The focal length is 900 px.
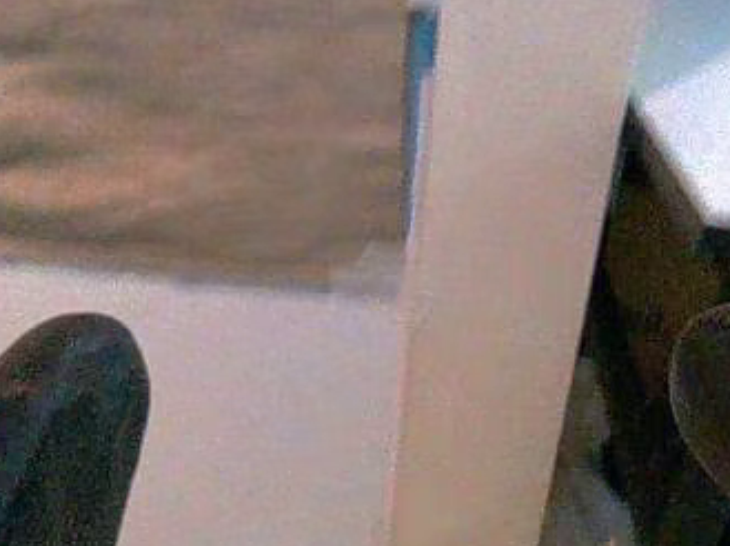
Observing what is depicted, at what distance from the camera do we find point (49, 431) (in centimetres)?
7.5

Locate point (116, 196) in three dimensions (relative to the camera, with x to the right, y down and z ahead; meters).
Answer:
(-0.131, -0.040, 0.476)

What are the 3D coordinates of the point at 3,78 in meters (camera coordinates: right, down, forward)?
(-0.180, -0.096, 0.447)

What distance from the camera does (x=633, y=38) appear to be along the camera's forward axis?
0.42 m

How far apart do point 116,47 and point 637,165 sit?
10.29 inches

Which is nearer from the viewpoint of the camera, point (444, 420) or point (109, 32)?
point (109, 32)

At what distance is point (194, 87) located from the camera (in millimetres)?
439

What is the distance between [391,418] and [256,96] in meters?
0.22

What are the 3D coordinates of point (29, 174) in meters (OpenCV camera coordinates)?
(-0.176, -0.052, 0.473)

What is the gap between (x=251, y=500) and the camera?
1.942 feet

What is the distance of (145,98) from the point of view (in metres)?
0.45

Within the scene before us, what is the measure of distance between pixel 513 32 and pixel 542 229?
0.10 m

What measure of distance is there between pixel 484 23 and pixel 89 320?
0.35 metres

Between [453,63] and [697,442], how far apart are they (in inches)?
13.53

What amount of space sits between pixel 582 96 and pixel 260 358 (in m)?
0.23

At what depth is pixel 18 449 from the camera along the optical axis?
71 millimetres

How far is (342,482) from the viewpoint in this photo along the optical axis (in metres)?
0.58

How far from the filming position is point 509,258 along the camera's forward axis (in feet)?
1.57

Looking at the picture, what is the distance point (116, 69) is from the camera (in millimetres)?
438
